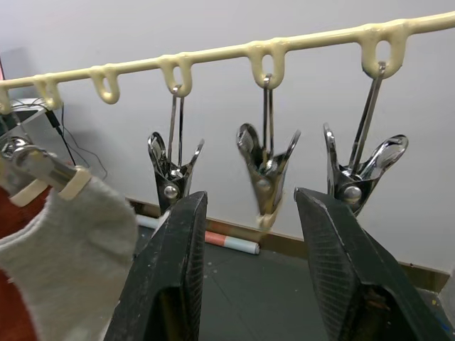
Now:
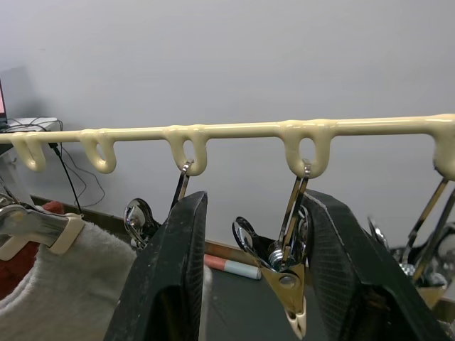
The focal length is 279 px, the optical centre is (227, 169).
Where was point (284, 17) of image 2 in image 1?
out of view
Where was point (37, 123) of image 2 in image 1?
[39, 103]
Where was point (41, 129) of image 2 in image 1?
[43, 109]
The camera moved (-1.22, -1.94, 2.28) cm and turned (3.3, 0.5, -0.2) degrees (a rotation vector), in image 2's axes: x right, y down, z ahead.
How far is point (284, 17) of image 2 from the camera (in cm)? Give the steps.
In image 1: out of view, so can't triangulate
Depth by eye ≈ 69.6 cm
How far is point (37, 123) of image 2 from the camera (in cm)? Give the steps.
In image 1: (39, 103)
Lens distortion: small
With the camera's turn undone = (39, 103) rotated by (-3.3, -0.5, 0.2) degrees = (38, 119)
Parallax in y = 119 − 123 = -4 px, too small to triangulate
Depth by eye ≈ 91.9 cm
